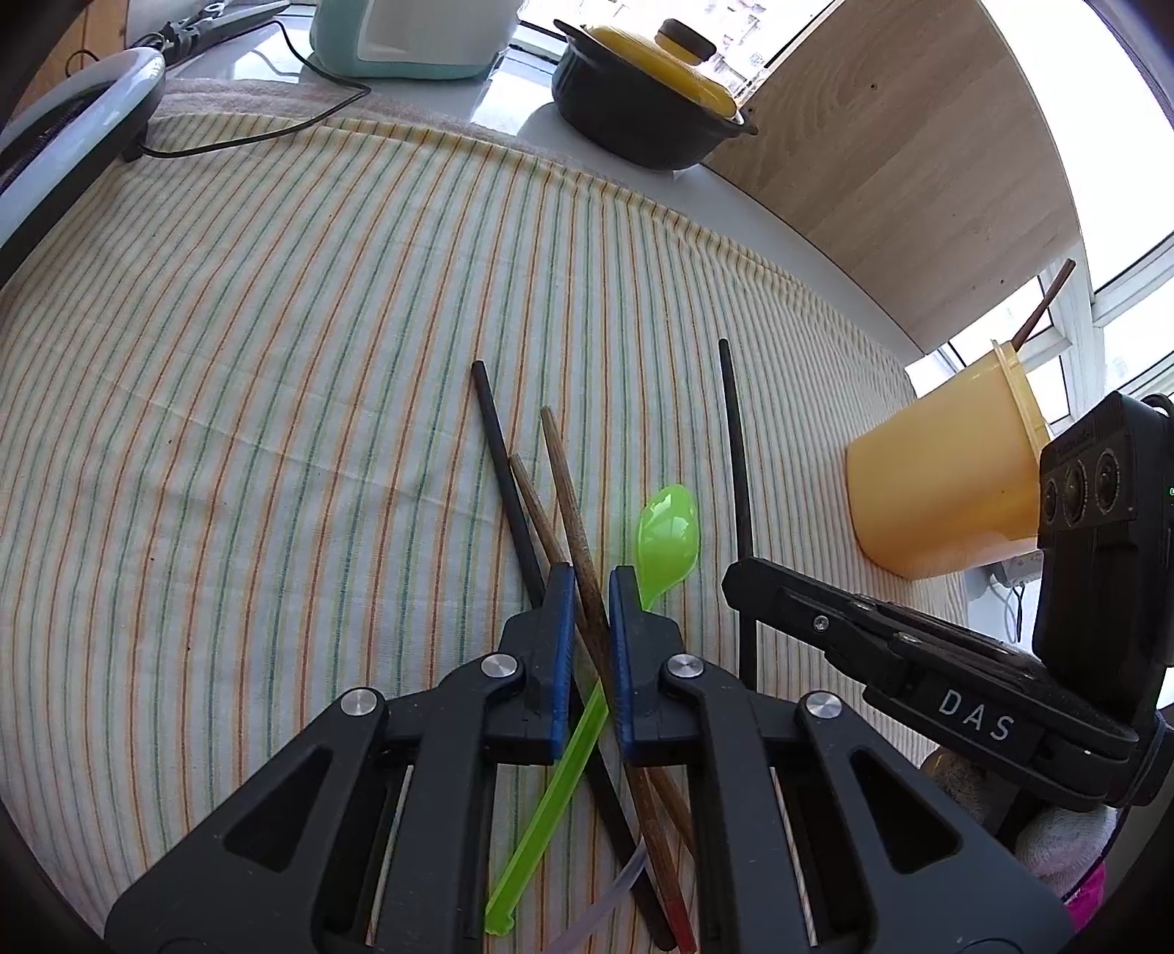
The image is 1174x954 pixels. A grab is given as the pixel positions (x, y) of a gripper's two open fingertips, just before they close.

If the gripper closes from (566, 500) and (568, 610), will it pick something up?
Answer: No

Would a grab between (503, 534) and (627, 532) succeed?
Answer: Yes

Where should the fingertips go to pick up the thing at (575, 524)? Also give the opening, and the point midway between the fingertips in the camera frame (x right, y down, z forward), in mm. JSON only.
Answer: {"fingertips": [[533, 519], [605, 532]], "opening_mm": 27, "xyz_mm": [-6, 21, 151]}

